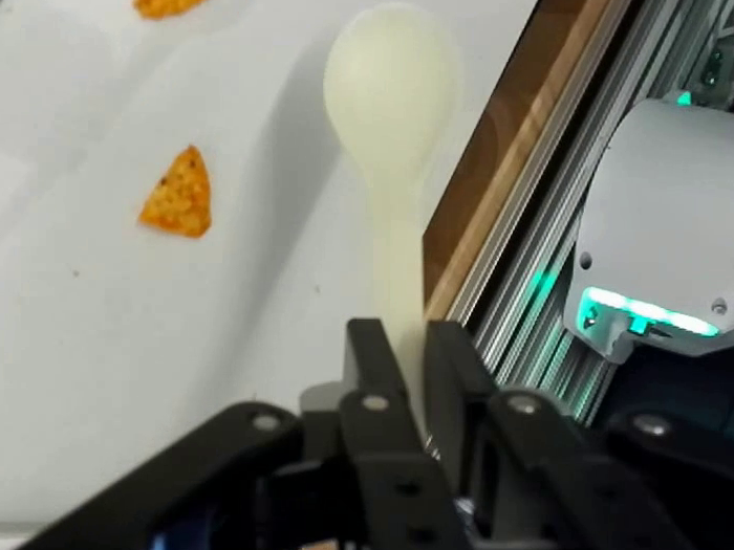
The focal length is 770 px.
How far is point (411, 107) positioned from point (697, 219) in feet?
1.059

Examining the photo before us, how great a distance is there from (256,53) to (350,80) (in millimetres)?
36

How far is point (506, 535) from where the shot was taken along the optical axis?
0.408 ft

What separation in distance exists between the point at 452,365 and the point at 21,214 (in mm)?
105

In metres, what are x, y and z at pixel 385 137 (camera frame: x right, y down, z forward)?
(0.004, -0.035, 0.199)

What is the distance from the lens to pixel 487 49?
330mm

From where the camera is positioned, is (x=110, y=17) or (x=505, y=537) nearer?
(x=505, y=537)

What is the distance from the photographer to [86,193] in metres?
0.187

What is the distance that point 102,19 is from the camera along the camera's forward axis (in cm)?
17.8

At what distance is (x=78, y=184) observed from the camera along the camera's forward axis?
0.183 metres

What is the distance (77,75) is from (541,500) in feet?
0.456

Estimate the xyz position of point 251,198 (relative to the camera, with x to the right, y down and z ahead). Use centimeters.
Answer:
(-3.6, -2.4, 23.7)

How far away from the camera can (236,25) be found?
21.4 cm

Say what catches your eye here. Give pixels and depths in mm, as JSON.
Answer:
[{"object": "spoon", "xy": [394, 177], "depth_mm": 194}]

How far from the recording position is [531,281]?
471 millimetres

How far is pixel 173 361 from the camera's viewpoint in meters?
0.228

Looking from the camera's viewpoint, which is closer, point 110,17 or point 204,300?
point 110,17

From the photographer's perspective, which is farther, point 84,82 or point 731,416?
point 731,416
